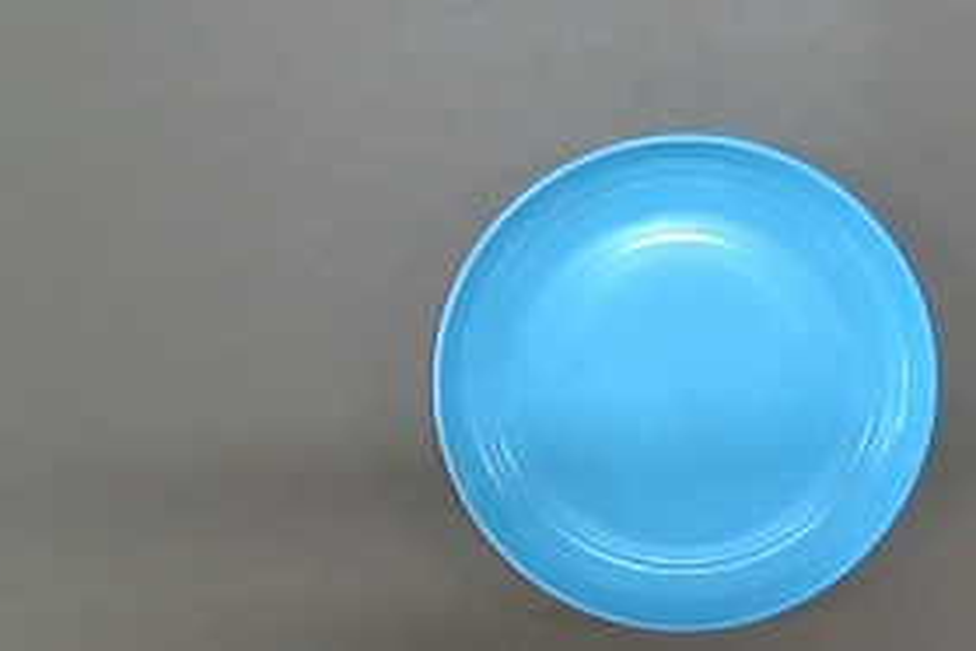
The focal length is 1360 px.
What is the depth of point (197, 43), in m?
0.535
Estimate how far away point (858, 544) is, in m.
0.538
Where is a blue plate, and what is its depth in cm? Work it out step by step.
Pixel: (687, 365)
Edges: (435, 383), (935, 383)
Span in the image = 935 - 435 = 500 px
True span ≈ 19.6 cm
Depth = focal length * true span / span in the image = 1360 * 19.6 / 500 = 53.3 cm
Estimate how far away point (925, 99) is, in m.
0.543
